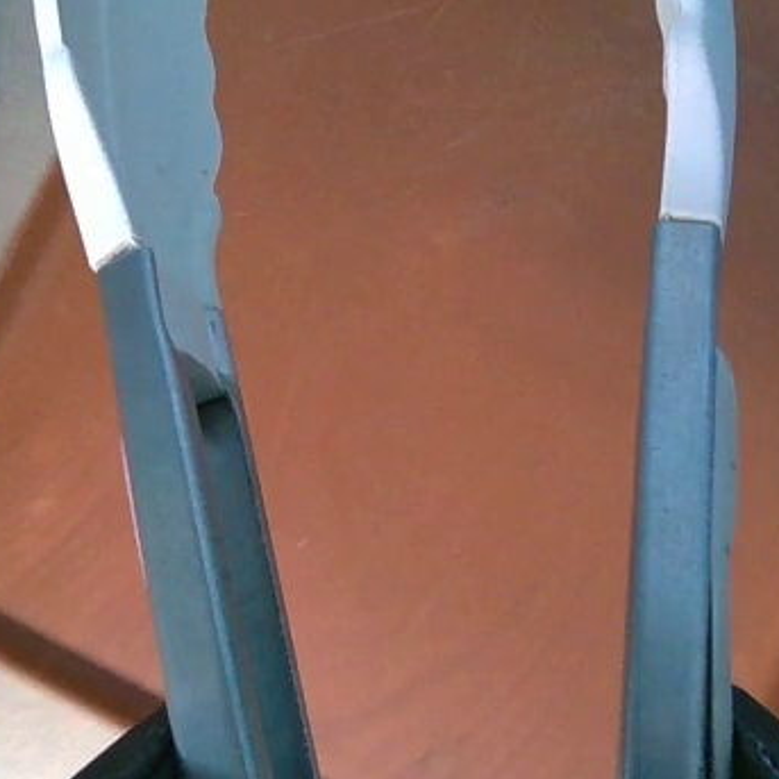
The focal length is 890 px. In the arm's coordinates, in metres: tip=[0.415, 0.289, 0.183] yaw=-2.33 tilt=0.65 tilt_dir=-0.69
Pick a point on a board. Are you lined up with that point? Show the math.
Board: at (444, 344)
Where the gripper would land, going straight down: (491, 637)
Gap right in the image: about -0.013 m
Gap up in the image: about 0.088 m
Image right, in the arm's axes = (cos(yaw), sin(yaw)) = (cos(-2.33), sin(-2.33)) = (-0.688, -0.725)
Image up, in the arm's axes = (-sin(yaw), cos(yaw)) = (0.725, -0.688)
Move = gap right * image right + gap up * image up = -0.013 * (-0.688, -0.725) + 0.088 * (0.725, -0.688) = (0.073, -0.051) m
Target = tip + move = (0.415, 0.289) + (0.073, -0.051) = (0.488, 0.238) m
Length of the move = sqrt(0.073^2 + (-0.051)^2) = 0.089 m
Lined up (within 0.02 m)? 0.089 >= 0.02, so no
